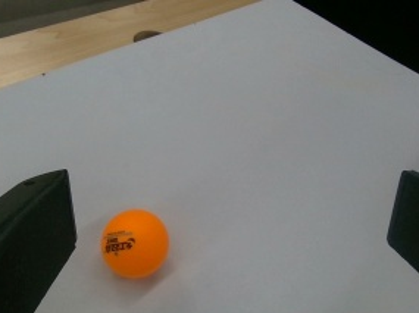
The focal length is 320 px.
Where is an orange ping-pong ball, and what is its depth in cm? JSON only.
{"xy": [135, 244], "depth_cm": 17.3}
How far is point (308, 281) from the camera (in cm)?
21.8
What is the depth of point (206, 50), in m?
0.365
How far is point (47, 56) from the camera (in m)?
0.344
